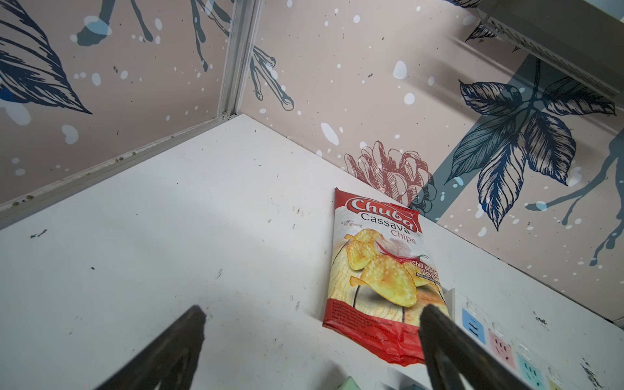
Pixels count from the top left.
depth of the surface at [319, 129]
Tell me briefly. Around 22.7 inches.
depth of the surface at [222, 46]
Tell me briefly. Around 19.1 inches.
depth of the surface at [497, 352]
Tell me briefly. Around 11.8 inches.
